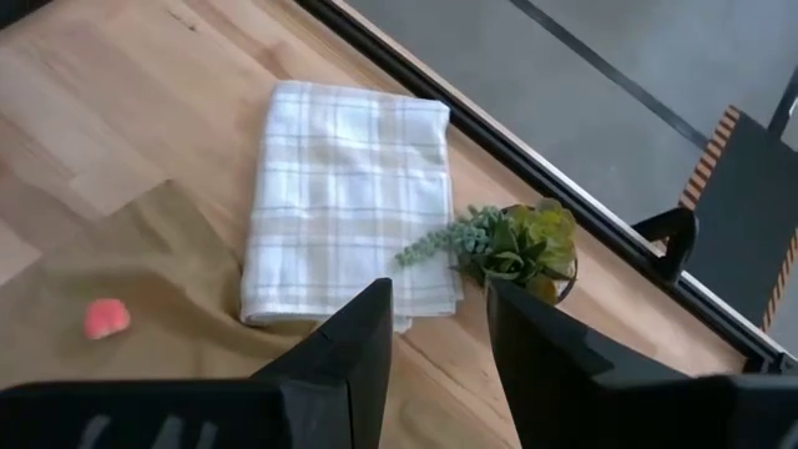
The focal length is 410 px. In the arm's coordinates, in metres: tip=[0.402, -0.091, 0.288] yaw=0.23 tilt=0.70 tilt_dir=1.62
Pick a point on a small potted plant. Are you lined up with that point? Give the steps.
Small potted plant: pixel (511, 243)
Going straight down, the gripper lands at: (370, 343)
Error right in the picture ≈ 0.114 m
Error up in the picture ≈ 0.080 m
Picture right, in the arm's axes = (cos(yaw), sin(yaw)) = (cos(0.23), sin(0.23)) = (0.974, 0.228)
Picture up, in the arm's axes = (-sin(yaw), cos(yaw)) = (-0.228, 0.974)
Move = error right × picture right + error up × picture up = 0.114 × (0.974, 0.228) + 0.080 × (-0.228, 0.974) = (0.093, 0.104) m
New position = tip + move = (0.402, -0.091) + (0.093, 0.104) = (0.495, 0.013) m
Distance to move = √(0.093² + 0.104²) = 0.140 m
Lined up (within 0.02 m)? 0.140 ≥ 0.02, so no
